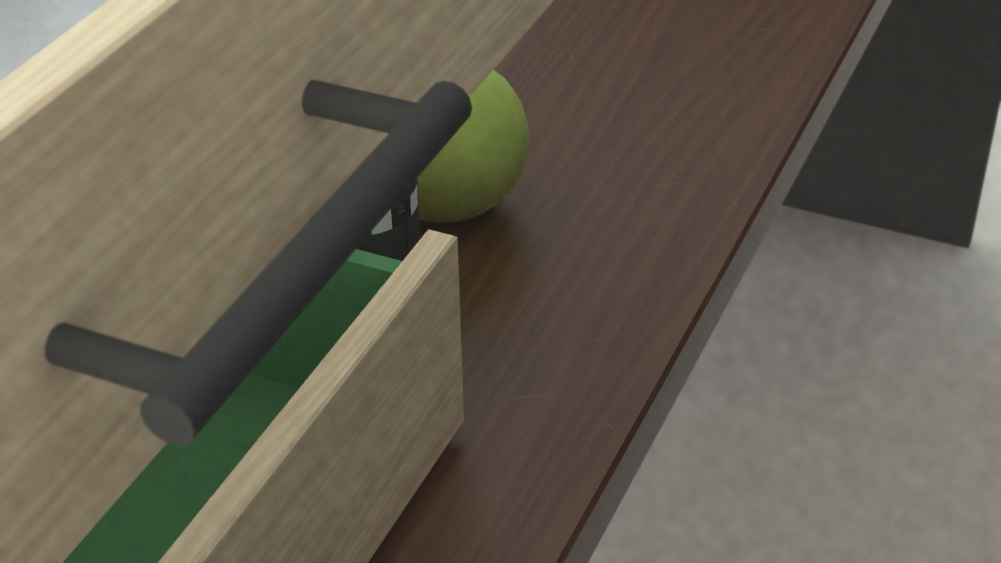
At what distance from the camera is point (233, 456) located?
624 mm

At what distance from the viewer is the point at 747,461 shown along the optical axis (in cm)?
171.6

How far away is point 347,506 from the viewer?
0.55 meters

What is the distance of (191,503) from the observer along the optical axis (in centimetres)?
60.5

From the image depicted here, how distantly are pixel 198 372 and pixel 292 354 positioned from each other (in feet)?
1.22

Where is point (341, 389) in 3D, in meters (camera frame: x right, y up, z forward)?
(-0.052, -0.035, 0.522)

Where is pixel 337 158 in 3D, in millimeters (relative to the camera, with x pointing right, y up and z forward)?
(-39, 29, 379)

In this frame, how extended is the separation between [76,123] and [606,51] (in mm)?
633

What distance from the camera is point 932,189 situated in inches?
78.25

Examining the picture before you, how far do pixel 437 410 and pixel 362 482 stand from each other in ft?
0.20

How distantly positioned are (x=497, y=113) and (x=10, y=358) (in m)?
0.46

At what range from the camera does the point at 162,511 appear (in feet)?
1.97

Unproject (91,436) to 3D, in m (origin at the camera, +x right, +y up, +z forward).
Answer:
(-0.079, -0.030, 0.309)

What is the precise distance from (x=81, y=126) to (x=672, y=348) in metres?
0.43

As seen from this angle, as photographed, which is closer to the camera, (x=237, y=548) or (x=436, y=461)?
(x=237, y=548)

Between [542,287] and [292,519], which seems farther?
[542,287]

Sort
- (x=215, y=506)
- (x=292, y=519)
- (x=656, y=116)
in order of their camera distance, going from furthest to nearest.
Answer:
(x=656, y=116) > (x=292, y=519) > (x=215, y=506)

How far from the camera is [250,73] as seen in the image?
332mm

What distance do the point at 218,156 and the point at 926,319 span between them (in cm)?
167.6

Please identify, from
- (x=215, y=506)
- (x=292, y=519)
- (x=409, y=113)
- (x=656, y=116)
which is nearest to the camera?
(x=409, y=113)

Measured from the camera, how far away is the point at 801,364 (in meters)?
1.84

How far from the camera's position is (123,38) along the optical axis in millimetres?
288
